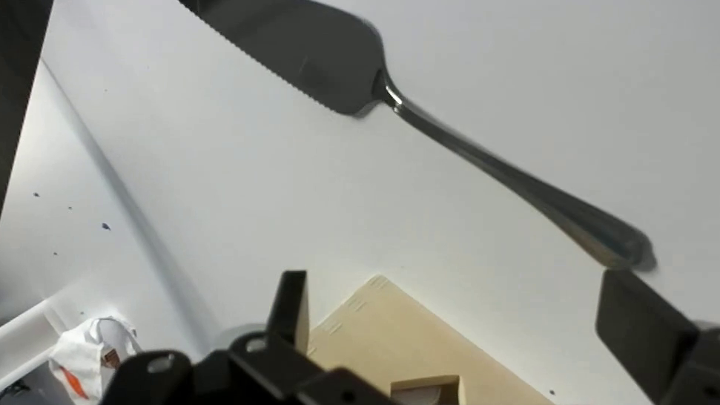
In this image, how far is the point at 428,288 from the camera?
29.4cm

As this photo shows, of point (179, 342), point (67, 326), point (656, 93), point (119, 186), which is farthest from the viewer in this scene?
point (67, 326)

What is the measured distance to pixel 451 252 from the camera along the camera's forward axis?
10.58 inches

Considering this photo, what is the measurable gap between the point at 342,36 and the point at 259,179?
0.13 metres

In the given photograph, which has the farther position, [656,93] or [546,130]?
[546,130]

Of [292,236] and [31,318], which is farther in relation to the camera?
[31,318]

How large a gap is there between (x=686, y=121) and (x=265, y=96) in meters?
0.21

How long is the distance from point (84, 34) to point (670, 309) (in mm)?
426

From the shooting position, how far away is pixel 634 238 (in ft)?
0.66

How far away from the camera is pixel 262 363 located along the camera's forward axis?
0.353ft

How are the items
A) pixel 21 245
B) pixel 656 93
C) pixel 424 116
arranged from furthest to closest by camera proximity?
pixel 21 245
pixel 424 116
pixel 656 93

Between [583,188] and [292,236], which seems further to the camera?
[292,236]

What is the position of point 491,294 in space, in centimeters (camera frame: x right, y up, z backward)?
(6.4, -4.5, -26.4)

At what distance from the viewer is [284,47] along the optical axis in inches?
10.74

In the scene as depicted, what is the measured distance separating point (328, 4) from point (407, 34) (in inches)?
1.67

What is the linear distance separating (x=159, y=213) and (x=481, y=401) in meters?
0.34

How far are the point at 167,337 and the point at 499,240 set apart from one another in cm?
57.0

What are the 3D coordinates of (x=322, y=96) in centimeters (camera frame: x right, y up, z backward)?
(-1.9, 5.3, -27.2)

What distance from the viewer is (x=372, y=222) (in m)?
0.30

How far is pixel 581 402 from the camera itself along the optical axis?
0.857 feet

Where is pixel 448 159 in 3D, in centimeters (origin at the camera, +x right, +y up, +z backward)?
(3.9, 1.9, -24.0)

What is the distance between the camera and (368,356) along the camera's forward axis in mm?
270

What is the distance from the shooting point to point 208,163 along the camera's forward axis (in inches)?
15.14
